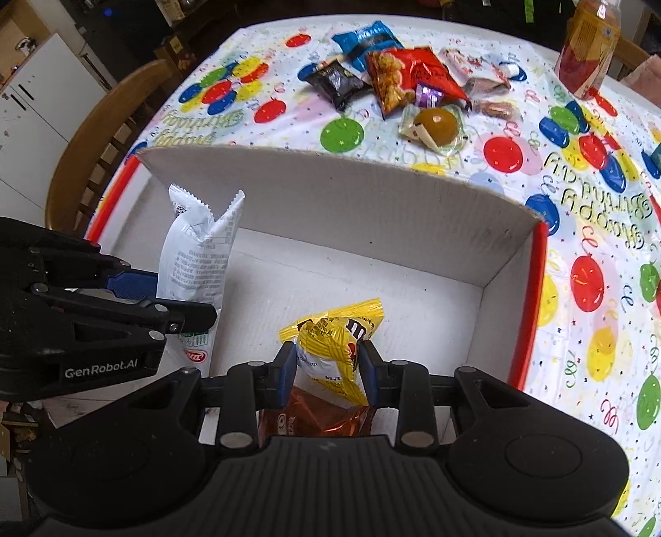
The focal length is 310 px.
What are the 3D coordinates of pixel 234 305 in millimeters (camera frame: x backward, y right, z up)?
(-253, -79, -25)

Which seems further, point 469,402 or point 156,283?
point 156,283

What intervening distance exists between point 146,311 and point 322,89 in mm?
304

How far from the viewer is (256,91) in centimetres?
34.9

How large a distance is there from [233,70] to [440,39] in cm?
31.8

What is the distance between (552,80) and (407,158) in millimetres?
273

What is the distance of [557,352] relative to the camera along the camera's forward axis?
7.49 inches

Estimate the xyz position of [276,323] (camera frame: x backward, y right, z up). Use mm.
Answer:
(-241, -40, -38)

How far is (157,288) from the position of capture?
0.164m

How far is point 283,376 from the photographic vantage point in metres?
0.100

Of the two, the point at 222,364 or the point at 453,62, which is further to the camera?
the point at 453,62

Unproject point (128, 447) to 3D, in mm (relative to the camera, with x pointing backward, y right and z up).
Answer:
(-46, -40, -35)

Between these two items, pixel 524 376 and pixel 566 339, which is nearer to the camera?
pixel 524 376

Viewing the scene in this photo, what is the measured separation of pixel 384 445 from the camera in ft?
0.178

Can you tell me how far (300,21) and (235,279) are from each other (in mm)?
483

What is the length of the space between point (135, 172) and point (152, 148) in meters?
0.027

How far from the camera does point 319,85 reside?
0.305 metres

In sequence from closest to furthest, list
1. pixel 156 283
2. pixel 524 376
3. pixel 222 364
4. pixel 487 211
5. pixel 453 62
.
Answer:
pixel 524 376
pixel 487 211
pixel 156 283
pixel 222 364
pixel 453 62

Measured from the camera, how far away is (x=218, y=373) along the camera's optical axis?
0.776 feet

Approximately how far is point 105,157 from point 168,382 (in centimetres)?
63.8

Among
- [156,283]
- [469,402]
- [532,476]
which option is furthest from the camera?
[156,283]

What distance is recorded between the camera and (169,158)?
0.195 m

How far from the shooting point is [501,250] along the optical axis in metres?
0.164
